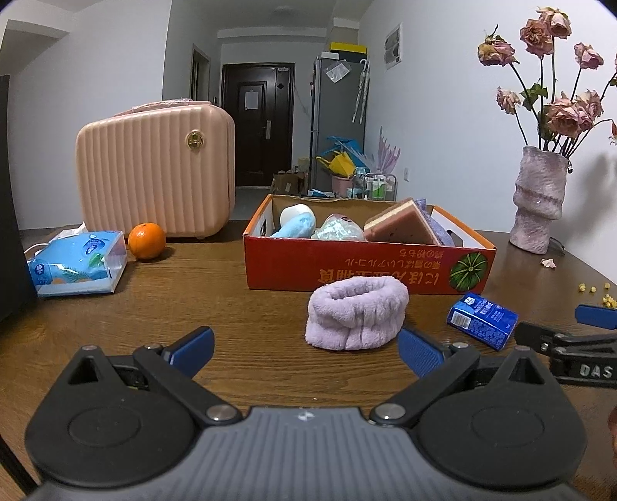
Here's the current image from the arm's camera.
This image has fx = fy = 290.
How far is the fluffy lilac headband at (357, 314) from the spot at pixel (240, 165)? Roughly is fine. Answer in a sentence.
In the real scene, the fluffy lilac headband at (357, 314) and the spot at pixel (240, 165) are separated by 4.74 metres, point to point.
Q: distance between the spot at pixel (278, 402) and the small blue tissue pack at (482, 320)? Roughly is fine. Answer in a sentence.
A straight line from the spot at pixel (278, 402) to the small blue tissue pack at (482, 320) would be 0.22 metres long.
What's the z-distance of the pink sponge at (401, 229) from the camera? Roughly is fine. Answer in a sentence.
In camera coordinates, the pink sponge at (401, 229) has a depth of 0.32 metres.
Roughly how far is the red cardboard box at (366, 266) from the blue tissue packet at (77, 264) in the actual scene? Roughly is fine. Answer in a sentence.
A straight line from the red cardboard box at (366, 266) to the blue tissue packet at (77, 264) would be 0.36 metres long.
Need the farther of the pink ribbed case at (154, 169) and the blue tissue packet at (77, 264) from the camera. Answer in a sentence.
Of the pink ribbed case at (154, 169) and the blue tissue packet at (77, 264), the one farther from the camera is the pink ribbed case.
how far is it the pink ribbed case at (154, 169) to the pink sponge at (401, 229)
Roughly is fine. Answer in a sentence.
The pink ribbed case at (154, 169) and the pink sponge at (401, 229) are 0.39 metres apart.
the depth at the fluffy lilac headband at (357, 314)? Roughly is fine. Answer in a sentence.
The estimated depth of the fluffy lilac headband at (357, 314) from the camera is 0.24 metres.
